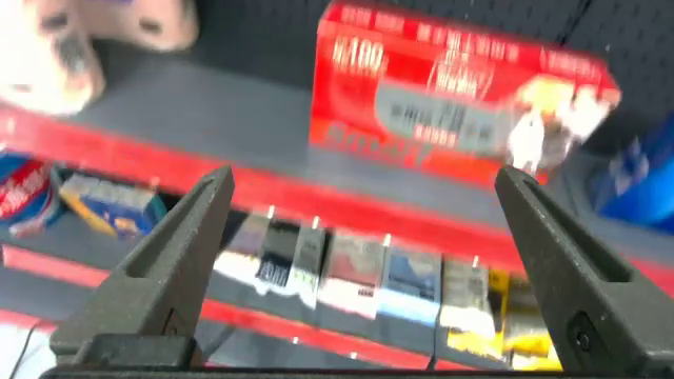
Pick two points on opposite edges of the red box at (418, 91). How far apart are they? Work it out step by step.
Actual size ≈ 23.8 cm
Edges: (316, 67), (589, 133)
Size in pixels = √((589 - 316)² + (133 - 67)²) = 281 px
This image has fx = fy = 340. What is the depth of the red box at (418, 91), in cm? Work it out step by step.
Distance from the camera = focal length · actual size / size in pixels = 340 · 23.8 / 281 = 28.8 cm
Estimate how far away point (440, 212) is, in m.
0.33
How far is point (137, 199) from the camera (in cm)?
61.7
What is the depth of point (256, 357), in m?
0.97
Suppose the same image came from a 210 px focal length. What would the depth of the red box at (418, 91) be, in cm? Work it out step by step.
Distance from the camera = focal length · actual size / size in pixels = 210 · 23.8 / 281 = 17.8 cm
